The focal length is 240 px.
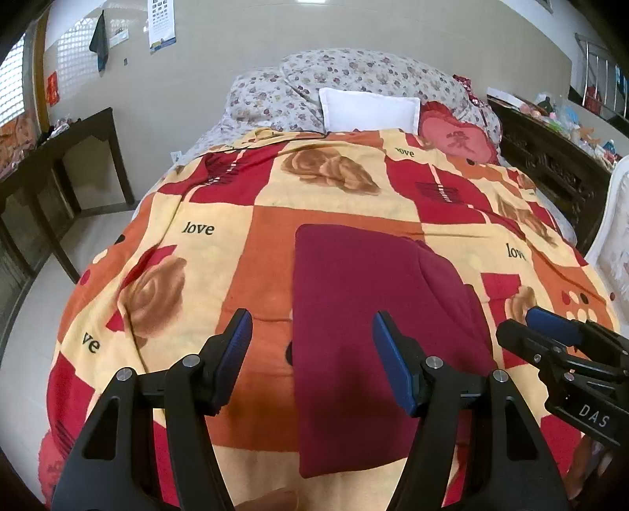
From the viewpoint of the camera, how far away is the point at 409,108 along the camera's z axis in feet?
2.570

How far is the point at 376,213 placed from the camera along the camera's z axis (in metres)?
0.348

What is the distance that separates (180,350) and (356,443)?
18.7cm

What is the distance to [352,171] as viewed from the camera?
0.468m

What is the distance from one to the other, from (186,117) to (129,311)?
135.7 centimetres

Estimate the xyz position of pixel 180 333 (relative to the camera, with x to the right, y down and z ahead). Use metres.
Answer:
(-0.139, 0.081, 0.221)

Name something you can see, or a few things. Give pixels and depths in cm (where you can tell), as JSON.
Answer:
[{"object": "dark wooden table", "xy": [61, 145]}, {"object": "white pillow", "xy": [370, 112], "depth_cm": 78.1}, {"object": "dark carved cabinet", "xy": [550, 157]}, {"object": "white chair", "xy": [613, 236]}, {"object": "patterned blanket", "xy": [220, 204], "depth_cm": 35.6}, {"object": "red heart cushion", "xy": [460, 138], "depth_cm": 77.6}]

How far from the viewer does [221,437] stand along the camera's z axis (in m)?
0.162

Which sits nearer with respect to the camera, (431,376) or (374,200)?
(431,376)

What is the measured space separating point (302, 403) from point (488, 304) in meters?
0.270

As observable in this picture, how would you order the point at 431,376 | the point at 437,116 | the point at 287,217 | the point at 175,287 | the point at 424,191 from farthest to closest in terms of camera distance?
the point at 437,116, the point at 424,191, the point at 287,217, the point at 175,287, the point at 431,376

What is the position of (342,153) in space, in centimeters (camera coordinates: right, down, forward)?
(6.8, -22.6, 49.0)

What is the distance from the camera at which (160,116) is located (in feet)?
3.546

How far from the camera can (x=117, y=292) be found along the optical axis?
0.239 metres

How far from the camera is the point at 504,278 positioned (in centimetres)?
28.5

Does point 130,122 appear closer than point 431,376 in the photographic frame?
No

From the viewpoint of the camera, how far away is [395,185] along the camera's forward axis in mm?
482

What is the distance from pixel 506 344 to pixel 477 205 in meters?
0.458
